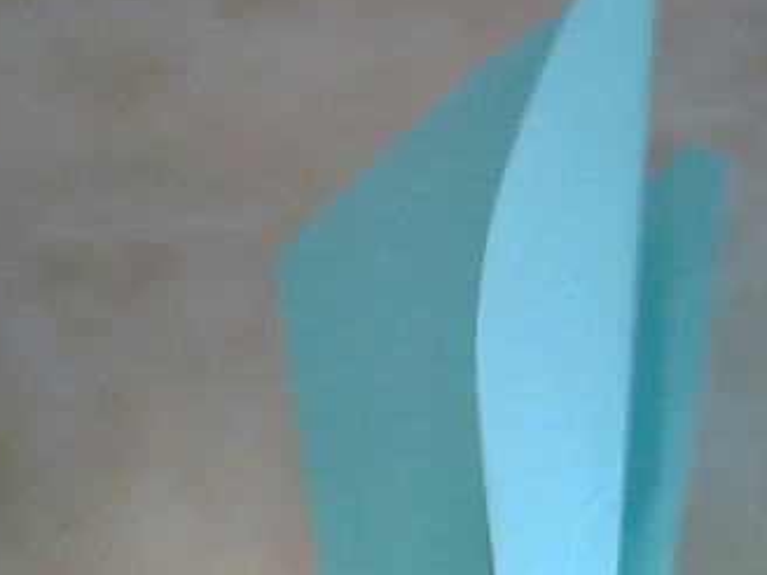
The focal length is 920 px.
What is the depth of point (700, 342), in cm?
18.1
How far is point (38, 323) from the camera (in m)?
0.24
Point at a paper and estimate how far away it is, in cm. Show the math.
Location: (422, 286)
Edges: (286, 322), (707, 315)
Span in pixels = √((707 − 286)² + (322 − 315)²) = 421 px
True span ≈ 9.5 cm
Depth = focal length × true span ÷ span in pixels = 920 × 9.5 ÷ 421 = 20.8 cm
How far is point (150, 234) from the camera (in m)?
0.23
